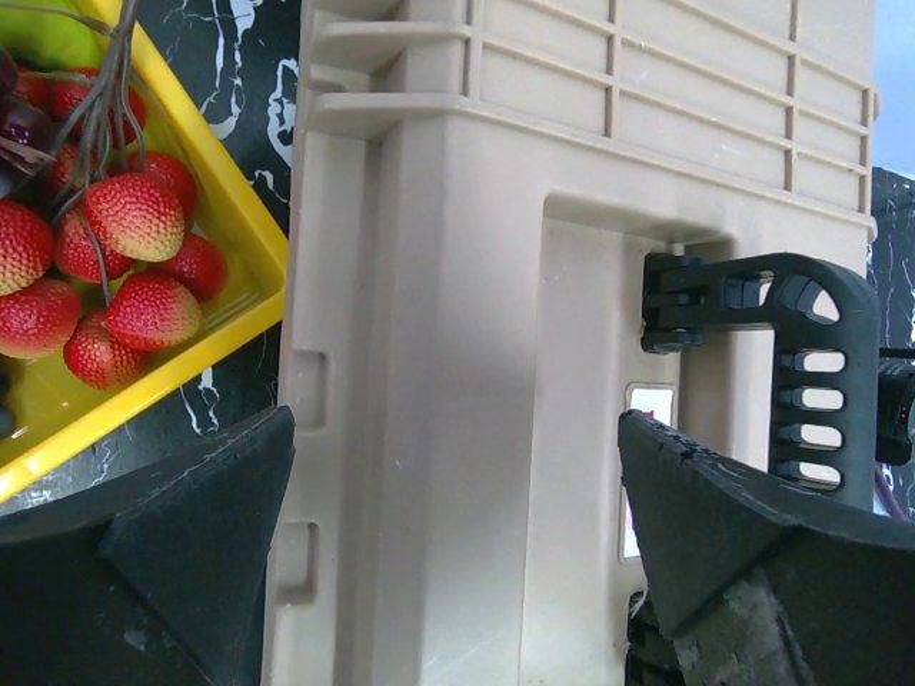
left or right from the jaws to the yellow tray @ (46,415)	Left
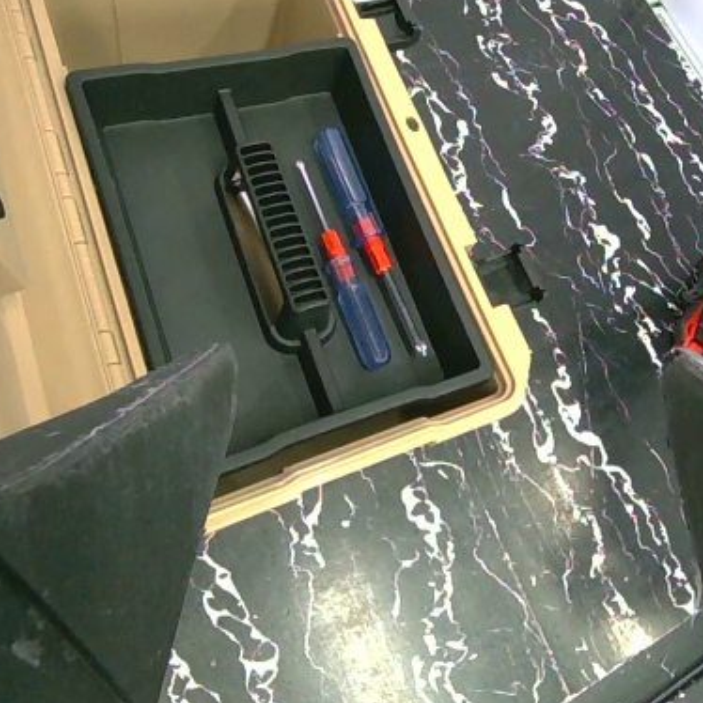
left or right from the jaws to the black tray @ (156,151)	Left
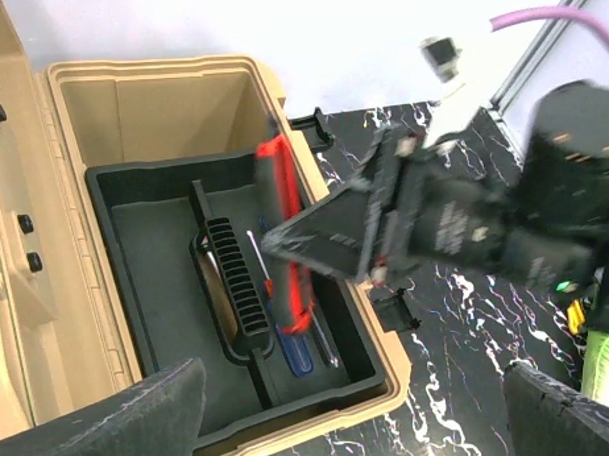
left or right from the jaws to the toolbox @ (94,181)	Left
